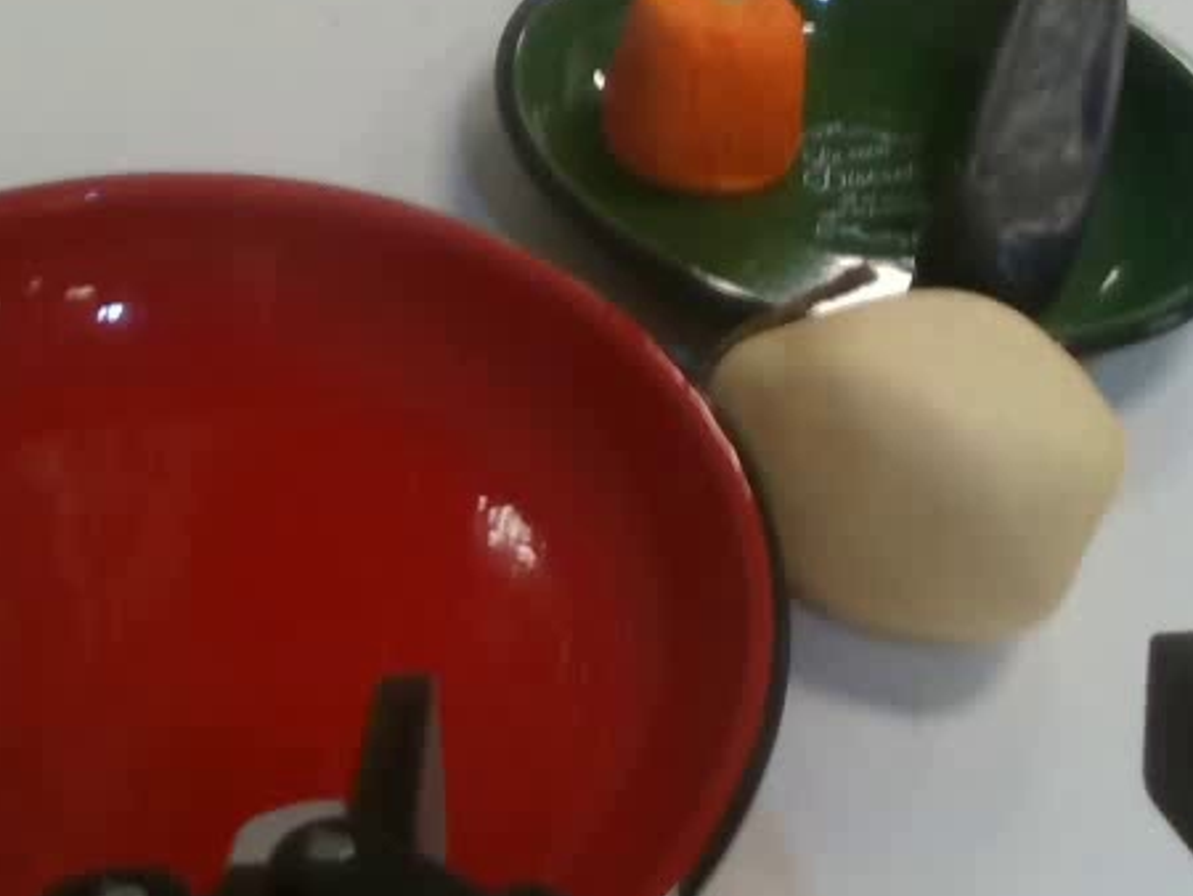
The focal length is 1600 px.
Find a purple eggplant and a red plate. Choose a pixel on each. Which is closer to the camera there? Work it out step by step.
Purple eggplant: at (1048, 86), depth ≈ 45.8 cm
Red plate: at (141, 563), depth ≈ 35.5 cm
Depths: 35.5 < 45.8
Closer: red plate
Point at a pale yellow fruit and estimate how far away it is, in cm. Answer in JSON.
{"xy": [926, 465], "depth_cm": 31.8}
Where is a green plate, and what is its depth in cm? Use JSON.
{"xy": [571, 59], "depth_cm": 50.7}
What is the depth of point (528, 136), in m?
0.448
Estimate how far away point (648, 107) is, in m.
0.466
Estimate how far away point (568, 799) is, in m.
0.316
